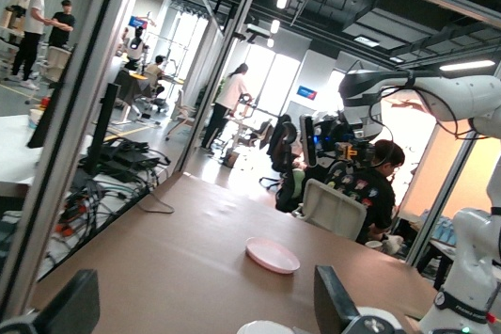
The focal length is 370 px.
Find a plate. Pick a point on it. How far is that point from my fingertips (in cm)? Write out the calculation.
Where the fingertips would meet: at (208, 273), depth ≈ 16.4 cm
Plate: at (267, 253), depth ≈ 117.0 cm
Ahead = object depth - fingertip depth = 117.0 - 16.4 = 100.6 cm
Right of the fingertips ≈ 12.6 cm
Down from the fingertips ≈ 31.6 cm
Straight-line distance = sqrt(ahead^2 + right^2 + down^2) = sqrt(100.6^2 + 12.6^2 + 31.6^2) = 106.2 cm
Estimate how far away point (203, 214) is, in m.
1.323
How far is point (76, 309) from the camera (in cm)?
12.9
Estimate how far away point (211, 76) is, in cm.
165.2
